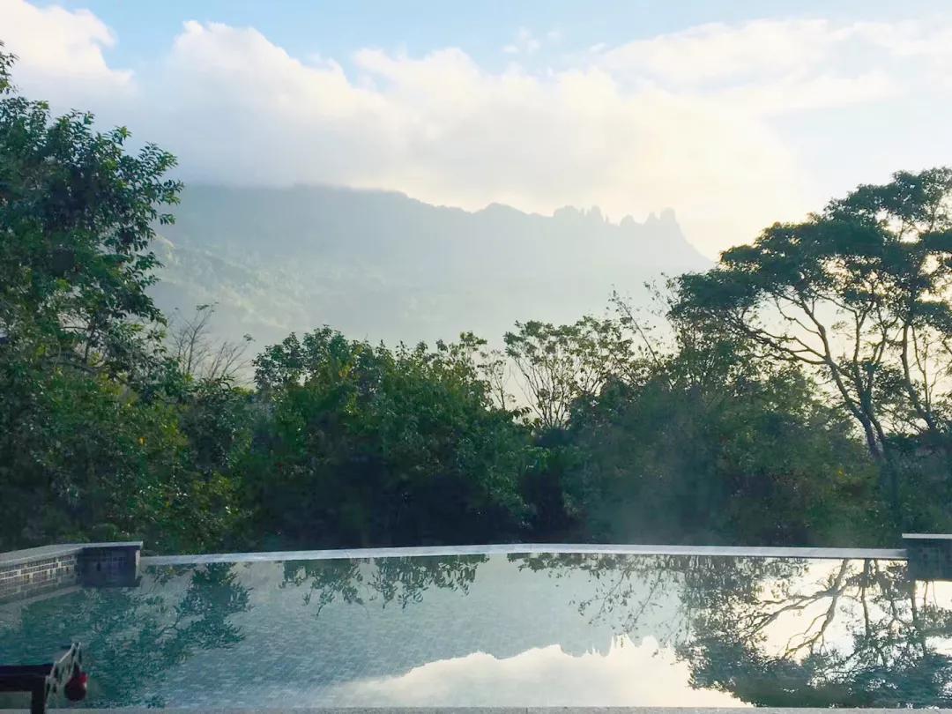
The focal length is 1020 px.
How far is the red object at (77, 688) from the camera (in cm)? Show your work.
Edge pixels: (77, 672), (77, 701)
Actual size ~ 12.4 cm
Size in pixels = 701 - 672 = 29 px
Distance = focal length * actual size / size in pixels = 1020 * 12.4 / 29 = 436.1 cm
